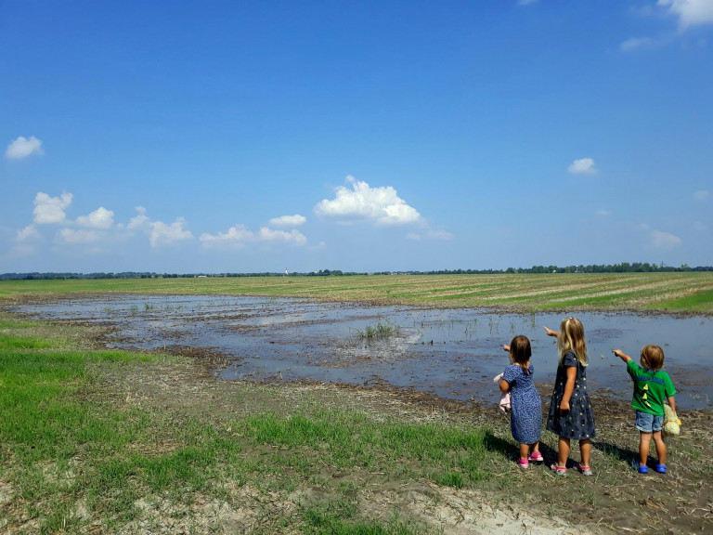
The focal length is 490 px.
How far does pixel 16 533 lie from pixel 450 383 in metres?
9.80

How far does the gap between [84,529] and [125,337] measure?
20183 mm

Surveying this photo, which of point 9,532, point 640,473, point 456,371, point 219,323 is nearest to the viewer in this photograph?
point 9,532

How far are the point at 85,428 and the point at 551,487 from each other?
7.28m

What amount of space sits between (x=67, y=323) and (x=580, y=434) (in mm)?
31127

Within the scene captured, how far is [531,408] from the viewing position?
657 cm

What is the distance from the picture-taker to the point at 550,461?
7.00 m

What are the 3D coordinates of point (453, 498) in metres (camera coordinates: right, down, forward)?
(1.15, 2.72, 5.82)

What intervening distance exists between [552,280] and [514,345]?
237ft

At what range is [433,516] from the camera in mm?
5402

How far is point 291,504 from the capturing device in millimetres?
5715

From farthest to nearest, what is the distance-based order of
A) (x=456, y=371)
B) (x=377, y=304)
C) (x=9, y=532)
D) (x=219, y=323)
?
(x=377, y=304)
(x=219, y=323)
(x=456, y=371)
(x=9, y=532)

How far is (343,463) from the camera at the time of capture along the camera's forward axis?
6.85 meters

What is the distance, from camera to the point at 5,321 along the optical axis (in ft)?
98.0

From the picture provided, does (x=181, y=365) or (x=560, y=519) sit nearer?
(x=560, y=519)

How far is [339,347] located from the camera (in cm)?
1944

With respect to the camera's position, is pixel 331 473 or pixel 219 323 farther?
pixel 219 323

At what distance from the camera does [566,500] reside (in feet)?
19.0

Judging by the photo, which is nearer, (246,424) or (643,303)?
(246,424)

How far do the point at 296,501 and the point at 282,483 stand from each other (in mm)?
505

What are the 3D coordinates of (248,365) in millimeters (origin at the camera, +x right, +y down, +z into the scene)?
(-3479, 3150, 15867)

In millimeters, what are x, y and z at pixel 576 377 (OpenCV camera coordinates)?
(2856, 1431, 6418)

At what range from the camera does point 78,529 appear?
5.13m
